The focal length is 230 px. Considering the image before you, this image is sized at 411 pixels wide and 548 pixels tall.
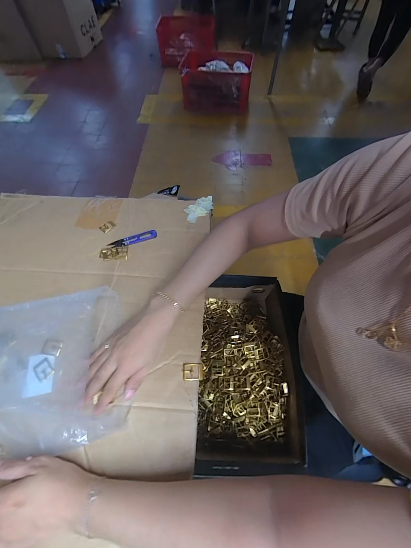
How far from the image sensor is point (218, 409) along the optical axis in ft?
1.458

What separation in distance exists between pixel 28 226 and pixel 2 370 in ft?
0.987

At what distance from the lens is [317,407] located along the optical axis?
41.2 centimetres

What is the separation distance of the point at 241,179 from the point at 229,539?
169.4cm

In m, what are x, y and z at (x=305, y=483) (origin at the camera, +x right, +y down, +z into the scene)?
(0.096, 0.200, 0.218)

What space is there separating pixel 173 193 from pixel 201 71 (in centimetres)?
131.3

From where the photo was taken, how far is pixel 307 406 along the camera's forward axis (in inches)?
17.04

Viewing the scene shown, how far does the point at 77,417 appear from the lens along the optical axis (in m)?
0.318

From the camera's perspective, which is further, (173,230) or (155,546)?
(173,230)

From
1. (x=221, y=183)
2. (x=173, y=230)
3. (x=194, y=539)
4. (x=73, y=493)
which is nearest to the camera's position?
(x=194, y=539)

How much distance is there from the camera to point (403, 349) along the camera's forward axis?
21.0 cm

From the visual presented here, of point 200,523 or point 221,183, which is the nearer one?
point 200,523

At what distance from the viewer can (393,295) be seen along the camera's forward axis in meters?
0.222

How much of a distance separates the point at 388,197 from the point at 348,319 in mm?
133

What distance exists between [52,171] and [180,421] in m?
2.033

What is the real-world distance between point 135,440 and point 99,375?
102mm

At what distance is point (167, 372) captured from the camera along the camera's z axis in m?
0.356

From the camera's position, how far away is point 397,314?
0.716 ft

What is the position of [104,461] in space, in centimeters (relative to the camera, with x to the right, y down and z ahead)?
(-13.3, 24.8, 30.2)

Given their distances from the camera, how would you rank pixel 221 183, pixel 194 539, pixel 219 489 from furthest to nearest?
pixel 221 183, pixel 219 489, pixel 194 539

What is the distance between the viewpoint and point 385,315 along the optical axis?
22.8cm

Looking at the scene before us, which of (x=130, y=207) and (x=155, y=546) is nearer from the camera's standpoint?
(x=155, y=546)

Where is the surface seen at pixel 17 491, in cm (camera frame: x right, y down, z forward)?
(-20.7, 24.0, 25.2)
